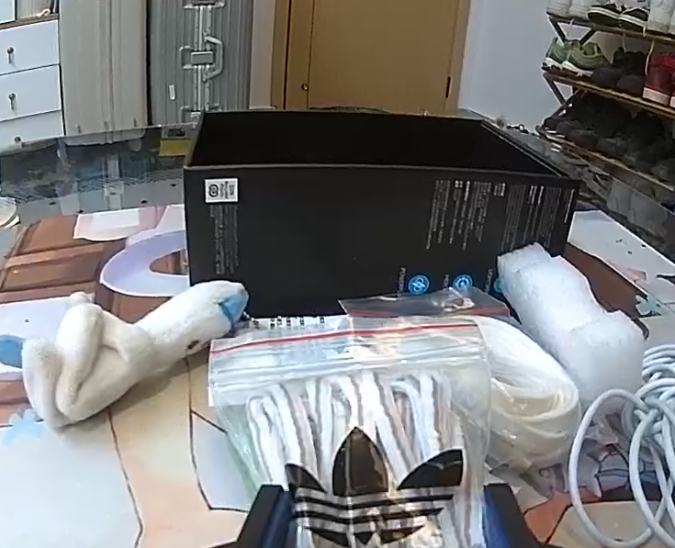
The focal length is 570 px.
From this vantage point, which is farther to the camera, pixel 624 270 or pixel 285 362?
pixel 624 270

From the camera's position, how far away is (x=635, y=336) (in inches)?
7.17

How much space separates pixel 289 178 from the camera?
0.210 m

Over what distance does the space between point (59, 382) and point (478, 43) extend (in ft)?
8.938

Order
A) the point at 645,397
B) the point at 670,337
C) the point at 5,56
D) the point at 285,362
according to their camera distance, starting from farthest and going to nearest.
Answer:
the point at 5,56, the point at 670,337, the point at 645,397, the point at 285,362

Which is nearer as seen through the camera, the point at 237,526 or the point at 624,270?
the point at 237,526

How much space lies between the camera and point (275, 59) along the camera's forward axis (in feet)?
7.709

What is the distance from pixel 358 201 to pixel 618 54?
5.903 feet

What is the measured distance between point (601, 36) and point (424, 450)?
2.019 metres

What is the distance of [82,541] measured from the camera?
0.470 feet

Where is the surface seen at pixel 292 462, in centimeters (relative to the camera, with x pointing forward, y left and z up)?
(12.2, 1.1, -4.2)

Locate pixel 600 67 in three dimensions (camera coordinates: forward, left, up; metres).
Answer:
(1.595, -0.818, 0.693)

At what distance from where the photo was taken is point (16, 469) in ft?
0.541

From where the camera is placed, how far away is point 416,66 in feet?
8.502

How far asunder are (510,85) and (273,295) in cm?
243.9

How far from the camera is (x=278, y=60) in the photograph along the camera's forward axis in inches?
92.91

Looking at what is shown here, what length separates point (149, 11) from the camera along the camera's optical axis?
1674 millimetres

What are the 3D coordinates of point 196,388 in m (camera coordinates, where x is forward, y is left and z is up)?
(0.210, 0.055, -0.043)

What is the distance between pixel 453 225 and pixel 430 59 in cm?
260.7

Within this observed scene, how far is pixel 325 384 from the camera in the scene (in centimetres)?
13.8

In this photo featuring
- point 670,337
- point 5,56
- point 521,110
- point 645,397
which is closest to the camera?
point 645,397

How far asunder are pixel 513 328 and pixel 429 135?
162 mm

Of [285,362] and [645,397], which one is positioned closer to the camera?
[285,362]
